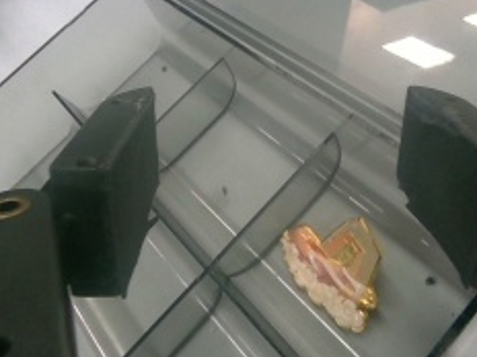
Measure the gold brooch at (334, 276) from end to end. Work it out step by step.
True size ~ 2.8 cm
Endpoints: (329, 236), (342, 328)
Size in the image = sqrt((342 - 329)**2 + (328 - 236)**2) = 93 px
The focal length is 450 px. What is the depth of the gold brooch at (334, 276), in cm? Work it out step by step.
Distance = focal length * true size / size in the image = 450 * 2.8 / 93 = 13.5 cm
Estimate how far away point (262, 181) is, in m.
0.17
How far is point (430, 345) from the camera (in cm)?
12.8
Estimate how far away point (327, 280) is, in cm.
13.9
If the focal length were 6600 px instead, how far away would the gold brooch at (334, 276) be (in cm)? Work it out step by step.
Distance = focal length * true size / size in the image = 6600 * 2.8 / 93 = 198.7 cm
